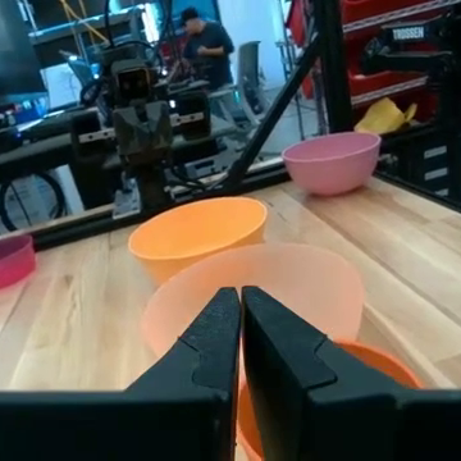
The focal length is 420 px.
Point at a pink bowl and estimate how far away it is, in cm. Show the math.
Pixel: (332, 160)
Endpoints: (289, 174), (378, 154)
Span in the image = √((378 - 289)² + (174 - 154)²) = 91 px
Actual span ≈ 13.1 cm
Depth = focal length × actual span / span in the image = 420 × 13.1 / 91 = 60.5 cm
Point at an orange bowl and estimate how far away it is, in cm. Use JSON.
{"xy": [209, 226], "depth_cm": 55.7}
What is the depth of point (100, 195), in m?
1.059
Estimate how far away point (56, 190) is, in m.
1.815
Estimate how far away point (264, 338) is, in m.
0.077
